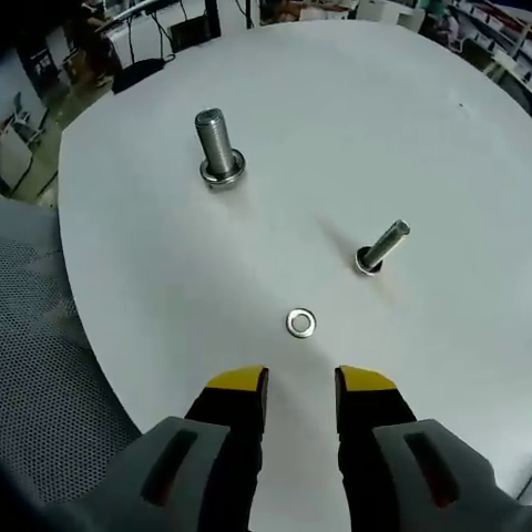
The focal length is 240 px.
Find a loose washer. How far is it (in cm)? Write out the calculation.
Pixel: (303, 323)
Endpoints: (286, 323), (316, 323)
Apparent size = 316 − 286 = 30 px
Real size ≈ 1.9 cm
Distance = focal length × real size ÷ apparent size = 240 × 1.9 ÷ 30 = 15.2 cm
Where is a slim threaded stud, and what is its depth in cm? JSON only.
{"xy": [381, 246], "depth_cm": 12.4}
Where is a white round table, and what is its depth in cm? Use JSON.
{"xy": [451, 166], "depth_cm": 20.3}
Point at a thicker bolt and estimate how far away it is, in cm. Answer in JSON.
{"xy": [217, 145], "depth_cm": 13.7}
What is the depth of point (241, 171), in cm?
16.8
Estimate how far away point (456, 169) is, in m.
0.203
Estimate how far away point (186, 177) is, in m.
0.183
